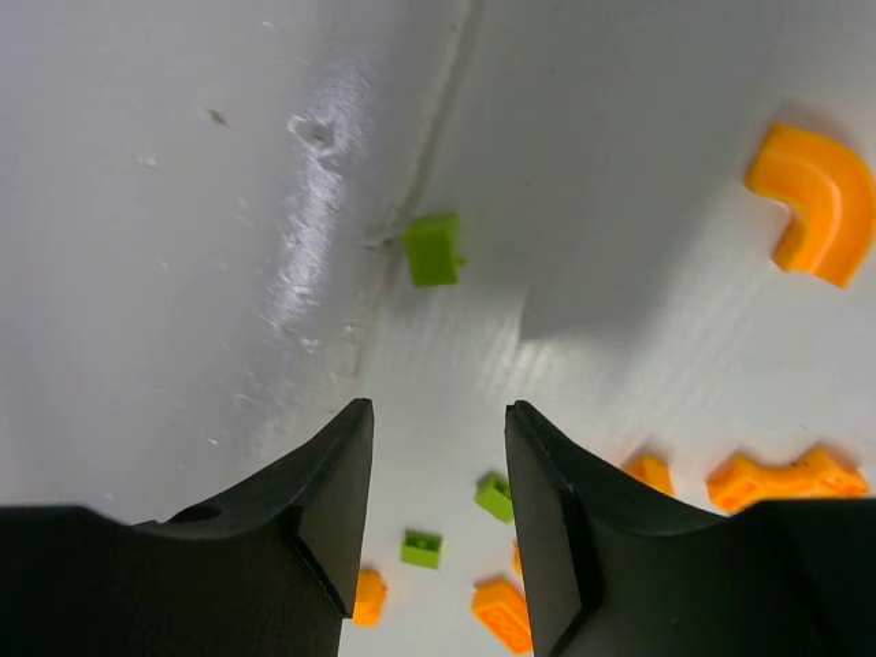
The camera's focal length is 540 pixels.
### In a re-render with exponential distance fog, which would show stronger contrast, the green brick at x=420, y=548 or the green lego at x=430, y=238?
the green lego

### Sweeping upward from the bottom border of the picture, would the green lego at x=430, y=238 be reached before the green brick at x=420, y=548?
no

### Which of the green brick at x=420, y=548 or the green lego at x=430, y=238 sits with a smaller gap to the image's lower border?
the green brick

